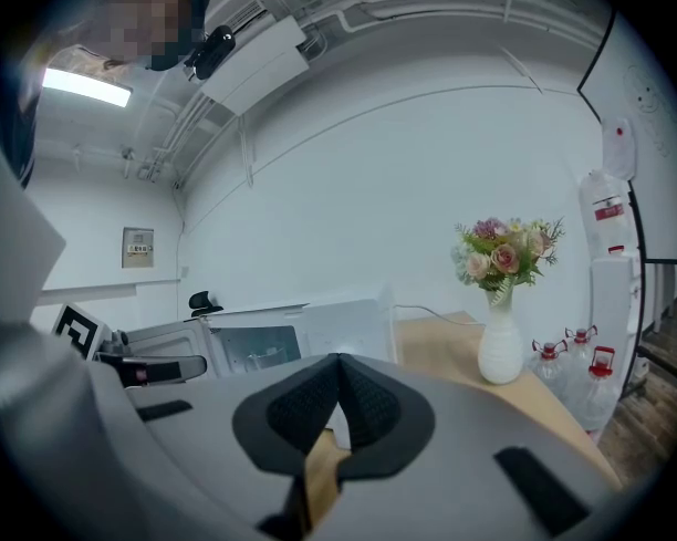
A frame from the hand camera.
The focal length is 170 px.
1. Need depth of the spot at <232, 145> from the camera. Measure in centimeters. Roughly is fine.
Approx. 151 centimeters
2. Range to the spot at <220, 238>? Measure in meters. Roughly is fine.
Approx. 1.56 meters
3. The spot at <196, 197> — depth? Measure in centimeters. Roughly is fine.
Approx. 185 centimeters
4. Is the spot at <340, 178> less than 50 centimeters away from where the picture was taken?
No
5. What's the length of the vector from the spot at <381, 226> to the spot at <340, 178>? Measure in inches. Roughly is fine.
Approx. 17 inches
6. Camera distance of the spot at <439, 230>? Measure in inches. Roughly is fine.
Approx. 31 inches
